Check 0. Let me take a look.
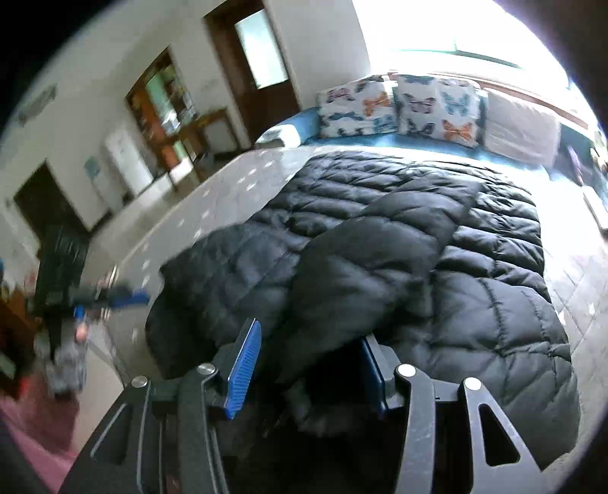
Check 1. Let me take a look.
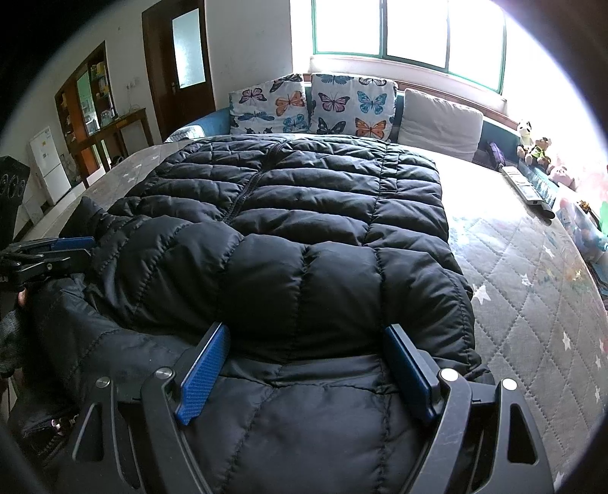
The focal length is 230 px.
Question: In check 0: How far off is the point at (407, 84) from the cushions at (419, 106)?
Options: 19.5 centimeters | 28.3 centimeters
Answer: 19.5 centimeters

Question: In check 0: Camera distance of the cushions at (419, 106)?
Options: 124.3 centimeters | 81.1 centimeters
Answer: 124.3 centimeters

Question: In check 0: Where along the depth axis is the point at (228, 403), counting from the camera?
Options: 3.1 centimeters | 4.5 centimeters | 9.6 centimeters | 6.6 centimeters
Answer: 6.6 centimeters

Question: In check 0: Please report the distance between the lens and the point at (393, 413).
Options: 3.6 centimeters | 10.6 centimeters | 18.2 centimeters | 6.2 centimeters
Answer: 6.2 centimeters

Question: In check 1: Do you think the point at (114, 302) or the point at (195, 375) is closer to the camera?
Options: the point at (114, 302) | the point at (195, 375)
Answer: the point at (195, 375)

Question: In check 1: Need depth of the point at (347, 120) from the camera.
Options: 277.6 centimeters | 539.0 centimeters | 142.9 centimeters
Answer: 142.9 centimeters

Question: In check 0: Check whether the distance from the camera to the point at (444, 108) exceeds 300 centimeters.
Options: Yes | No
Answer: No

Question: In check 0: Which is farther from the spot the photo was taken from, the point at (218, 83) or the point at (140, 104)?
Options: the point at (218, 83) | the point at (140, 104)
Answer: the point at (140, 104)

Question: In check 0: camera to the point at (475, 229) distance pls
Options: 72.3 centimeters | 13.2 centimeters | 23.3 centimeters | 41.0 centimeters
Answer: 23.3 centimeters

